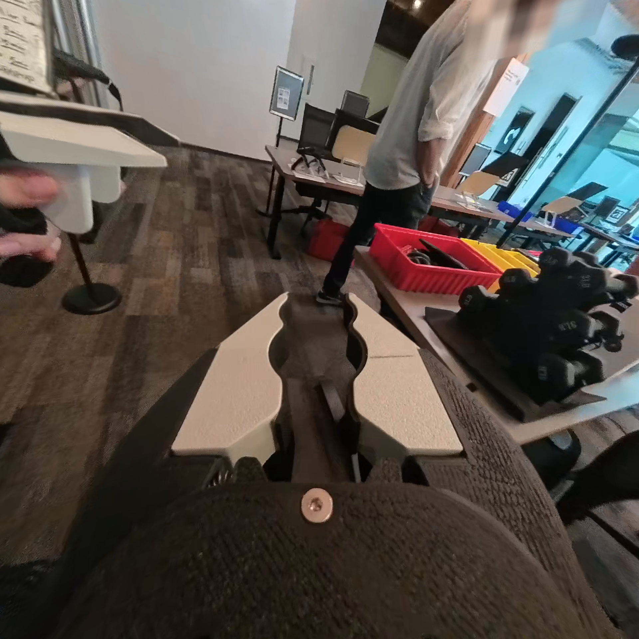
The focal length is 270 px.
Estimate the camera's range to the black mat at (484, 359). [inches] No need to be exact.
Somewhere near 26in.
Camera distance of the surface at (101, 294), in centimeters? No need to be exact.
It's about 145cm away.
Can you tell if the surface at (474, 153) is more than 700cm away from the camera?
Nope
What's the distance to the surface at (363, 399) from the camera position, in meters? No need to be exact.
The surface at (363, 399) sits about 0.08m away.
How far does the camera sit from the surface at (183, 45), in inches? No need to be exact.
Depth: 128in.
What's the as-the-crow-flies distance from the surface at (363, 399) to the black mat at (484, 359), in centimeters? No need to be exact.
Somewhere around 71cm.
